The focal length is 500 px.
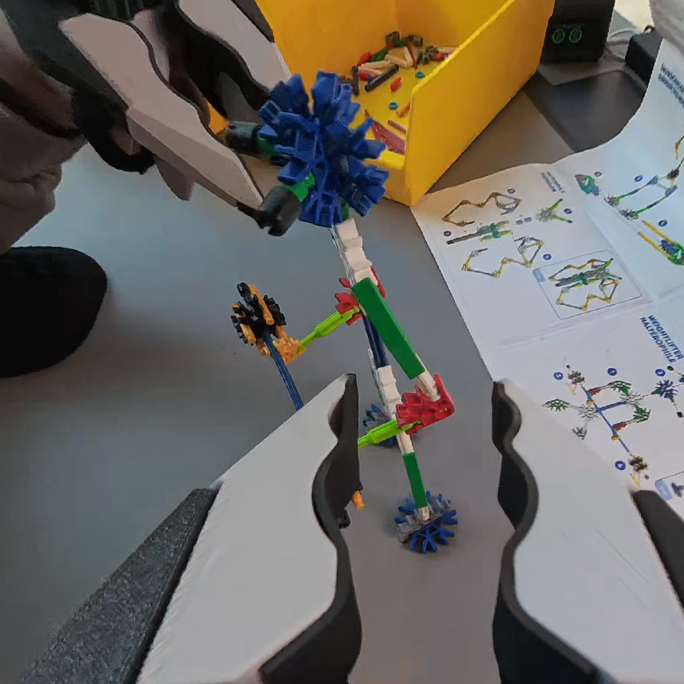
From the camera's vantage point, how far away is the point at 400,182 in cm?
44.5

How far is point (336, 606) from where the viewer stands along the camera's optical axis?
0.220 feet

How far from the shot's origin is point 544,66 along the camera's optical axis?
0.598 meters

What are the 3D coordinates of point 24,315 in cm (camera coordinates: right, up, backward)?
(-23.3, 1.1, -43.9)

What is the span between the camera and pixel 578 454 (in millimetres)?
94

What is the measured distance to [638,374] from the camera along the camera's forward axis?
323 mm

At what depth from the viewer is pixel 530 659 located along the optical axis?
0.060m

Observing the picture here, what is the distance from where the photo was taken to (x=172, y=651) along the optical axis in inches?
2.53

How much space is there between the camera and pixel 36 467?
0.367 metres

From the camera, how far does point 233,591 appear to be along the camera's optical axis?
72mm
